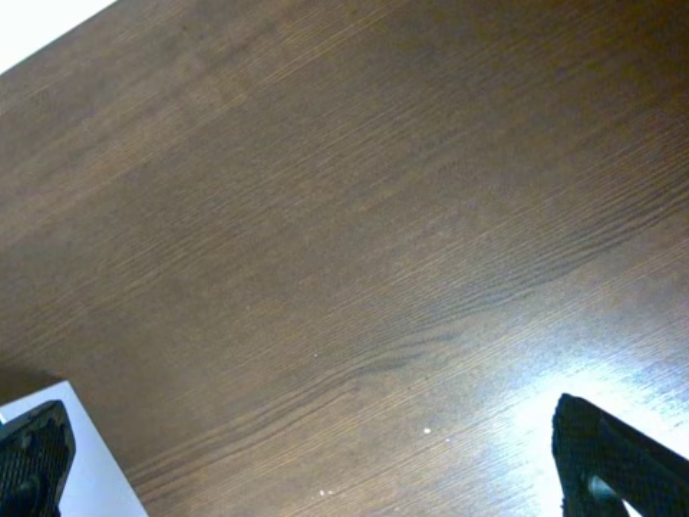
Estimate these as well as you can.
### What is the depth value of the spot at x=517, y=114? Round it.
about 0.42 meters

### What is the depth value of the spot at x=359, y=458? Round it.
about 0.41 meters

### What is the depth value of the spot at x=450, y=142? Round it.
about 0.42 meters

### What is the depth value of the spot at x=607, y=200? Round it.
about 0.42 meters

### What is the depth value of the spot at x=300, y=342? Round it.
about 0.41 meters

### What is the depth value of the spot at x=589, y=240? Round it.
about 0.42 meters

